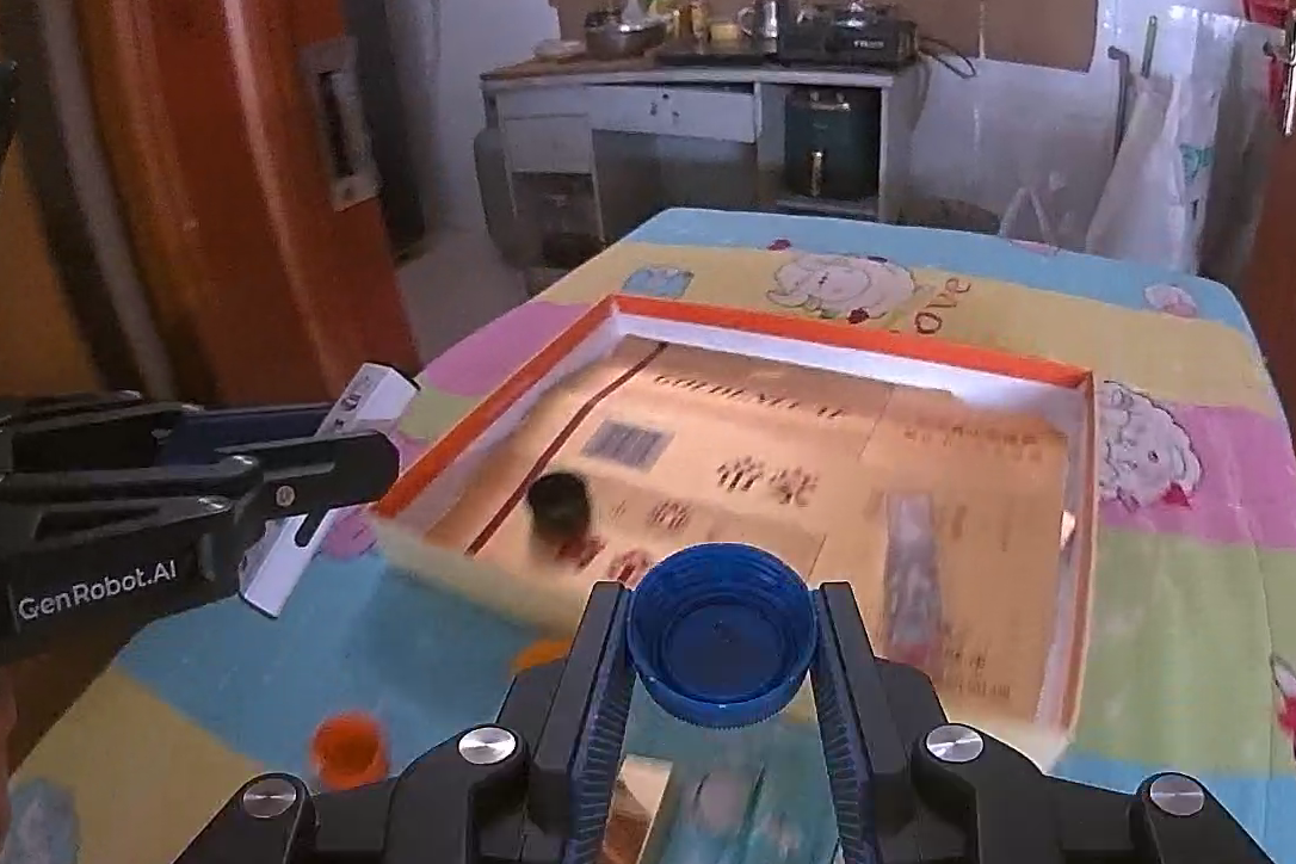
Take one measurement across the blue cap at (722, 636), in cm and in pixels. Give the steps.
Physical span ≈ 3.0 cm
Edge pixels: (722, 543), (722, 728)
Span in the image = 728 − 543 = 185 px
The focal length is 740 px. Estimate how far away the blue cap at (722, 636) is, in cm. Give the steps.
Distance = focal length × physical span / span in the image = 740 × 3.0 / 185 = 12.0 cm
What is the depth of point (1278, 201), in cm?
82.0
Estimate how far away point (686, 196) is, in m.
2.178
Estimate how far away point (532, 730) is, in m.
0.080
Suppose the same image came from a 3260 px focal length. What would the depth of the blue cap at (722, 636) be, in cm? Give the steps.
Distance = focal length × physical span / span in the image = 3260 × 3.0 / 185 = 52.9 cm
